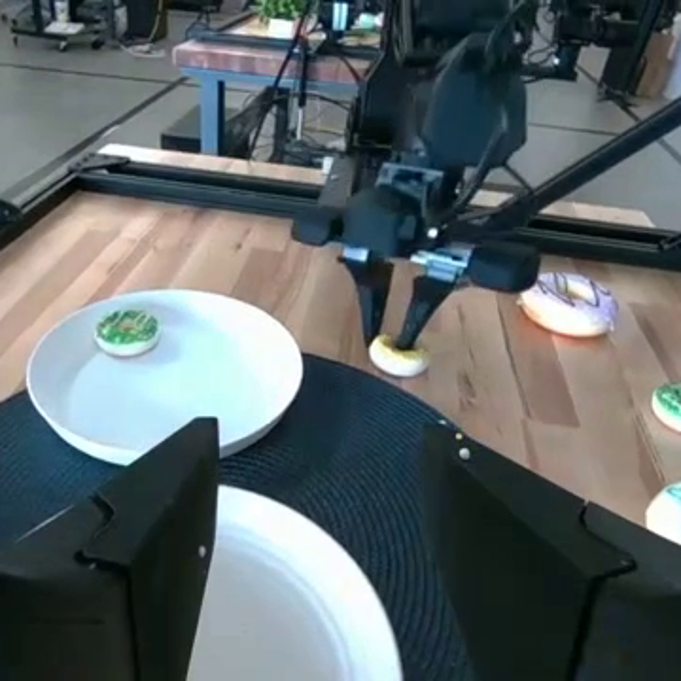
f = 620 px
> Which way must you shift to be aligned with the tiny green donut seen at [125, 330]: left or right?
left
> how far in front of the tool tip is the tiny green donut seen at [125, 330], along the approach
36.2 cm
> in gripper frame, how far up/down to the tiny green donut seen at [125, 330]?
down: 9.8 cm
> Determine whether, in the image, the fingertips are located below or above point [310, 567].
above
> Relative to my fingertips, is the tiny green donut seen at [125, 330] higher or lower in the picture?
higher
